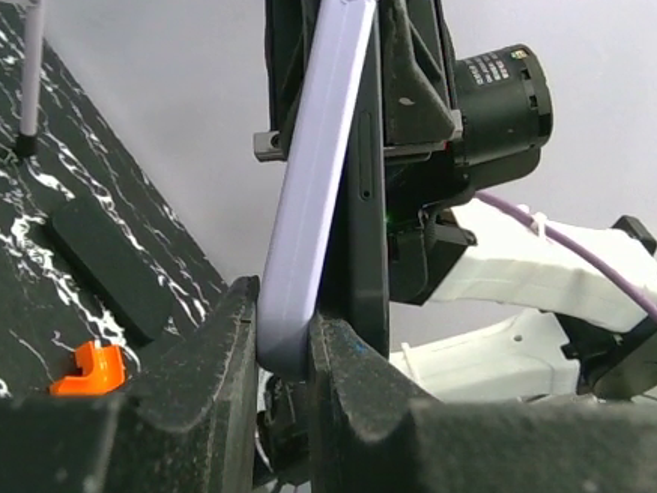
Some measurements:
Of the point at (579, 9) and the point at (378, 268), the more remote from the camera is the point at (579, 9).
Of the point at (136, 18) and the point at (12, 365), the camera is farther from the point at (136, 18).
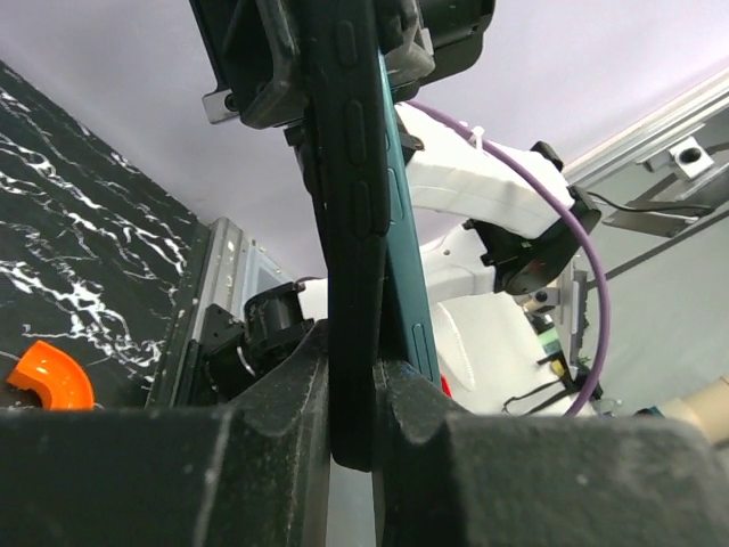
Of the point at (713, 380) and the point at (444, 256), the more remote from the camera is the point at (713, 380).
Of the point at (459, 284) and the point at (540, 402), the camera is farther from the point at (540, 402).
